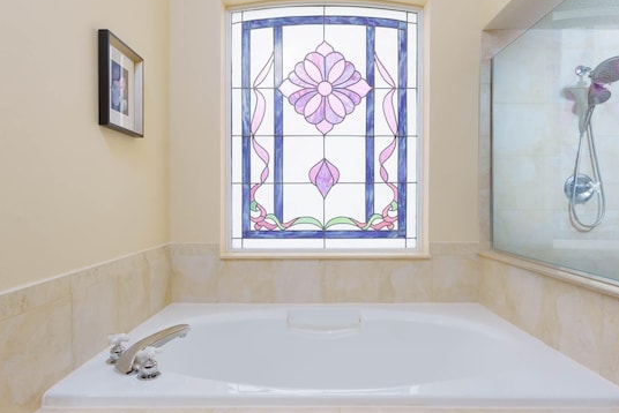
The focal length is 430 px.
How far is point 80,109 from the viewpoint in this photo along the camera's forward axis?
1.39 meters

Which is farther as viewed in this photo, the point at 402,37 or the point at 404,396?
the point at 402,37

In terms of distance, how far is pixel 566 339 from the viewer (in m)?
1.50

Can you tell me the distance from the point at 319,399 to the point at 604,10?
1.65m

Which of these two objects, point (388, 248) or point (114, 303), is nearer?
point (114, 303)

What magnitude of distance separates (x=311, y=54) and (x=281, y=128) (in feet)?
1.43

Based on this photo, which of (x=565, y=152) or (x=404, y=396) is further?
(x=565, y=152)

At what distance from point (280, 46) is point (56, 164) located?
1.46 metres

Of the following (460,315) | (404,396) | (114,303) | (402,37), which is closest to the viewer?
(404,396)

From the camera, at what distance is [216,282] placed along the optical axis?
224 centimetres

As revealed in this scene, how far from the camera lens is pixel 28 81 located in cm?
112

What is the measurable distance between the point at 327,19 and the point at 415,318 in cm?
164

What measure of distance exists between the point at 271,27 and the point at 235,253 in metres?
1.25

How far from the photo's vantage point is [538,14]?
2.00 m

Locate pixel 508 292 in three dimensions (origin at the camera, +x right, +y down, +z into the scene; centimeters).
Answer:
(89, 39, 192)

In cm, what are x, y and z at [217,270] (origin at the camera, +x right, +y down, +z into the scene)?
(-48, 33, 225)

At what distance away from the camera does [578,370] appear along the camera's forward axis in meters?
1.35

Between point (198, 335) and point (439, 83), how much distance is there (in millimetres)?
1704

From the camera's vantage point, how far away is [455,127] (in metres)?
2.23

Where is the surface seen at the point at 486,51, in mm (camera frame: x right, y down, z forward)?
(916, -802, 2225)

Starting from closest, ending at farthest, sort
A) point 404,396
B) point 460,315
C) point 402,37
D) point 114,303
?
point 404,396, point 114,303, point 460,315, point 402,37

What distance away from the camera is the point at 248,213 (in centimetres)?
236

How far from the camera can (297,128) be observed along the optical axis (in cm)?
235
